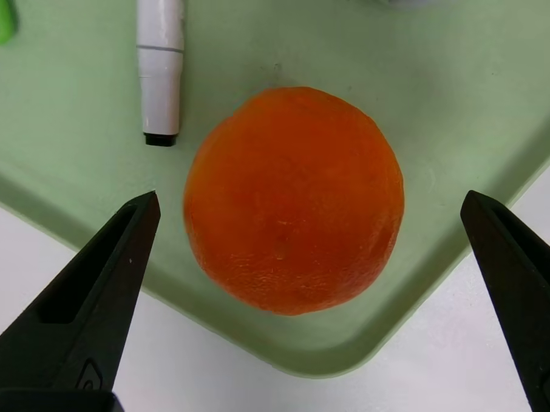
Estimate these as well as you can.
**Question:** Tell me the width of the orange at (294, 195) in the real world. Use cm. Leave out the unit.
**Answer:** 6.3

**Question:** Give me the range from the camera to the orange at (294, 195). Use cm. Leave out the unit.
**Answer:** 10.1

